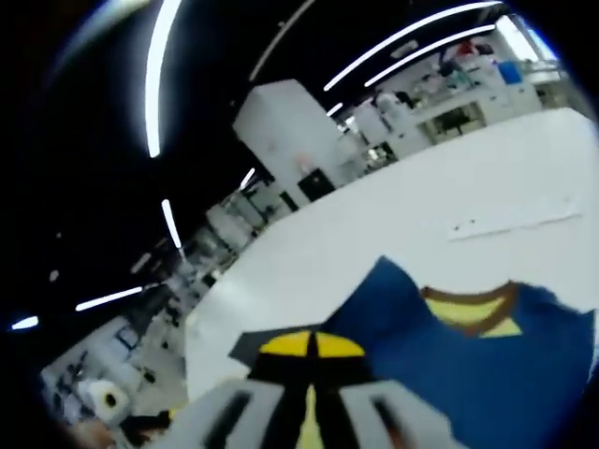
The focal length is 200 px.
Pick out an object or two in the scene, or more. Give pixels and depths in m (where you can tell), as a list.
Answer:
- blue cloth (467,373)
- table (374,224): 0.497 m

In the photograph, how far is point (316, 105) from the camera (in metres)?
2.729

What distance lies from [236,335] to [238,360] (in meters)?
0.125

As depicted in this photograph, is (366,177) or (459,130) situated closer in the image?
(366,177)

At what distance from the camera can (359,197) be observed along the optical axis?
76.1cm

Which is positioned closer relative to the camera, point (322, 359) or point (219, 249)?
point (322, 359)

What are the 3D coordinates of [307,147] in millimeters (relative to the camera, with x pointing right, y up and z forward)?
(-13, 1271, 2450)

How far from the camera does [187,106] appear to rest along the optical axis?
2031 mm

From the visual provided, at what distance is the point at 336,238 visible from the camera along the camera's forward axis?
59.5 centimetres

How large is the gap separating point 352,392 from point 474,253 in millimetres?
271

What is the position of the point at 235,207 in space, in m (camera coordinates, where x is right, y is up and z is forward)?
(-2.302, 1.065, 5.828)

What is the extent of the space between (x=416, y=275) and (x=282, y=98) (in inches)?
121.72

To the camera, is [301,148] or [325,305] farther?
[301,148]

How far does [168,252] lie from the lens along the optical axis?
4613 mm

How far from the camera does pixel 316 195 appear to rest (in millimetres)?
2648

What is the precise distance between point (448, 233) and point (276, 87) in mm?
3254

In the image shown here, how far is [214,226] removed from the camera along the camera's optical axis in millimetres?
5458

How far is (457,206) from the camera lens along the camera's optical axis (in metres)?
0.308
